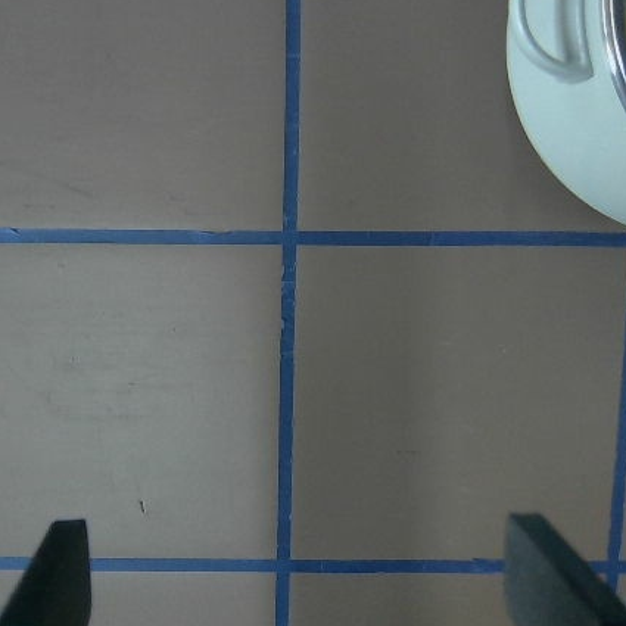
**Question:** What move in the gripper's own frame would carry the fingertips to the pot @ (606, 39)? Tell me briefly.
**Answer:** 0.16m right, 0.16m up and 0.17m forward in the gripper frame.

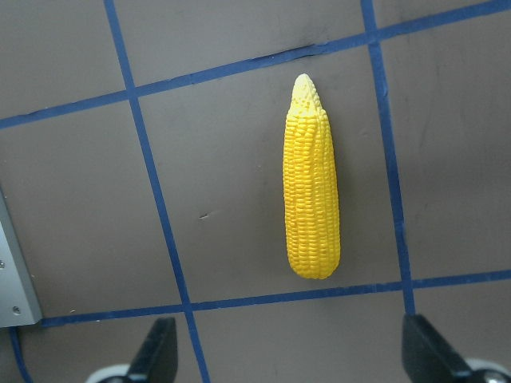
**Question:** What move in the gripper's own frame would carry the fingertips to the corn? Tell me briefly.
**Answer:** 0.03m right, 0.03m up and 0.17m forward in the gripper frame.

